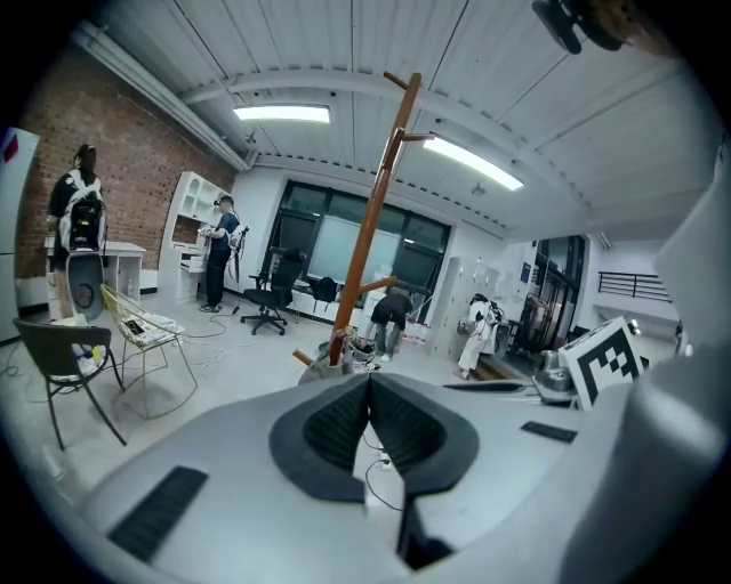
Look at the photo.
i need the depth for the point at (455, 221)
Give it in centimeters. Roughly is fine. Tell me briefly.
Answer: About 286 cm.
How far is the point at (498, 266) away from the point at (499, 197) (centimeters)? Roughly is fine. Tell me briefly.
Answer: roughly 145 cm
how far away is the point at (335, 154) from the camera in this shot
Give it in centimeters. Roughly is fine. Tell me briefly.
Answer: Somewhere near 225 cm.
Camera distance of the point at (467, 267) (centimeters)? Roughly is fine. Tell me briefly.
Answer: Maybe 250 cm.
What is the distance between the camera and the point at (343, 266) (centimeters)? Roughly is fine. Tell me briefly.
Answer: I'd say 314 cm.
Checking: how far is the point at (498, 266) from my camera right now (centimeters)? Roughly is fine. Tell me briefly.
Answer: 295 cm from the camera.
